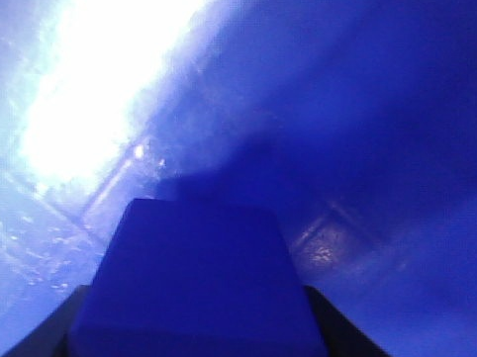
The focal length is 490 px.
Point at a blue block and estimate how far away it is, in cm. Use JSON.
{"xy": [194, 339], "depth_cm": 8.3}
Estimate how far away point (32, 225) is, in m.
0.160
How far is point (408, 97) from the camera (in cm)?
14.2
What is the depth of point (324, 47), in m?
0.141
